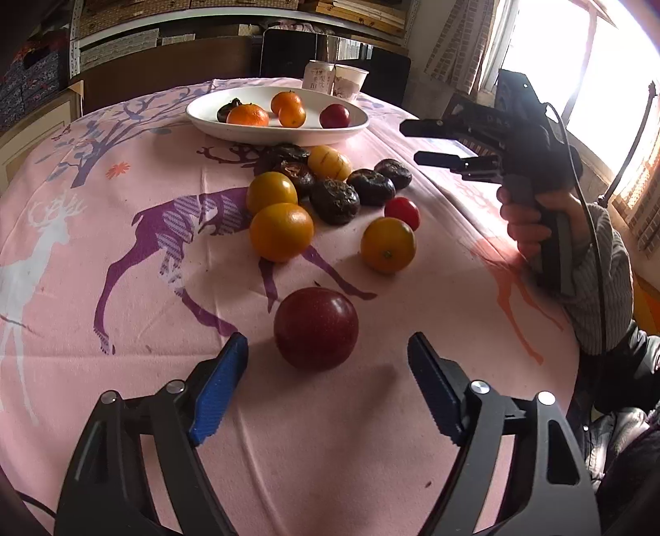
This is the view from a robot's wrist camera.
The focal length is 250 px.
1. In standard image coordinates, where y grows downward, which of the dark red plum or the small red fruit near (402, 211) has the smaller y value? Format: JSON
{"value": "the small red fruit"}
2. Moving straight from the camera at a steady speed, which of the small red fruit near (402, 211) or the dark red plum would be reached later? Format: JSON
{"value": "the small red fruit"}
